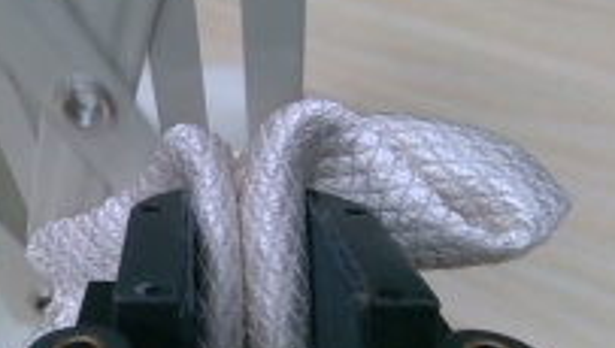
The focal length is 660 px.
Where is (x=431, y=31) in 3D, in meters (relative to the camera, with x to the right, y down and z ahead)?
(0.049, -0.058, 0.287)

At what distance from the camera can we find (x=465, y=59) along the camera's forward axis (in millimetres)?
273

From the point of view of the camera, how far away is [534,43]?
281 millimetres

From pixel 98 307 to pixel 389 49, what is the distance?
21.6cm

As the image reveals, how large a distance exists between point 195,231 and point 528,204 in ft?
0.156

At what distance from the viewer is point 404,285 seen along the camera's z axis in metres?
0.073

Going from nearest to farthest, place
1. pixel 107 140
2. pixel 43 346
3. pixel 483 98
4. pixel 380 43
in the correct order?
1. pixel 43 346
2. pixel 107 140
3. pixel 483 98
4. pixel 380 43

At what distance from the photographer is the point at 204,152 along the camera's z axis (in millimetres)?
92

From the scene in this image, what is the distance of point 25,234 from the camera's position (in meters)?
0.110

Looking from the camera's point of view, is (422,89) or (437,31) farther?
(437,31)

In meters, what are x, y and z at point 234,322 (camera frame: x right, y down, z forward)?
(-0.009, 0.019, 0.083)

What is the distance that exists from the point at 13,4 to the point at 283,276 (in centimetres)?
5.2

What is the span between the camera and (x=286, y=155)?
9.3 centimetres

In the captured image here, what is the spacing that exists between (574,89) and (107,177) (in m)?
0.207

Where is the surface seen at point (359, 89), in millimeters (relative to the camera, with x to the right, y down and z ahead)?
(18, -32, 258)

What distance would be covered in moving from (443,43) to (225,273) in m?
0.216

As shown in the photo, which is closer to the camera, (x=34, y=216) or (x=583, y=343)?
(x=34, y=216)

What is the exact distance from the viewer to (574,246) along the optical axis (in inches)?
8.09

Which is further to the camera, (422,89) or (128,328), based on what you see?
(422,89)

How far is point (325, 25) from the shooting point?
0.291m

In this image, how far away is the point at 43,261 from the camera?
10.6 centimetres

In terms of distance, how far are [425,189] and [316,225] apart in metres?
0.020

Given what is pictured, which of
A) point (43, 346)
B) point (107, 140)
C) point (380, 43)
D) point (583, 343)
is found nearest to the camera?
point (43, 346)
